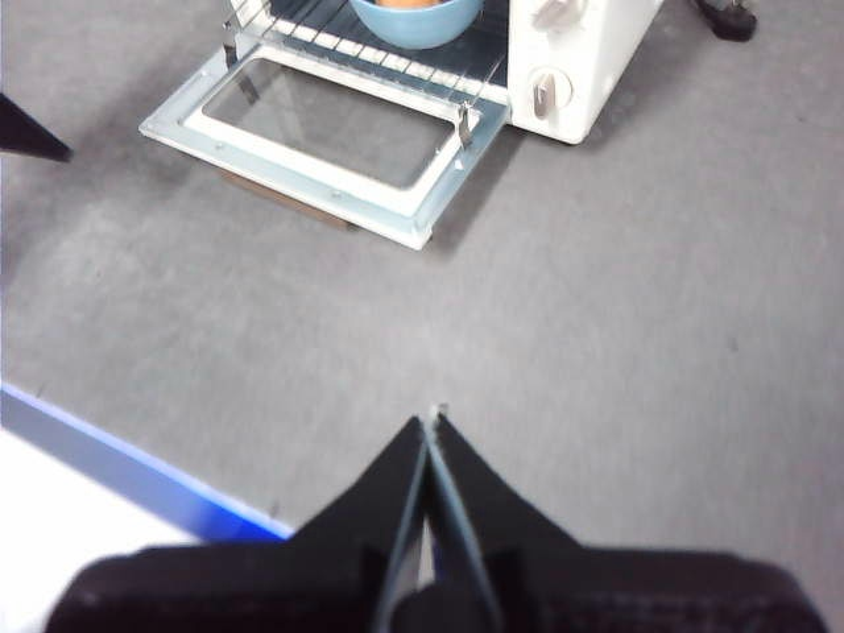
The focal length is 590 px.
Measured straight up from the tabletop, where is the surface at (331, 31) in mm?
52
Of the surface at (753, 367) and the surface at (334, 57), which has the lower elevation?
surface at (753, 367)
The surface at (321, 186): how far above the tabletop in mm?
42
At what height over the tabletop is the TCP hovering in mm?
283
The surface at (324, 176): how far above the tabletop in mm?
41
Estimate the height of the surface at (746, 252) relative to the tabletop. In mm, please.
0
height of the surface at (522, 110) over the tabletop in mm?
46
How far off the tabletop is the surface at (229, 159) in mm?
44
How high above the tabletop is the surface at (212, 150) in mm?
44
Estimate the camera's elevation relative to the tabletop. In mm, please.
413
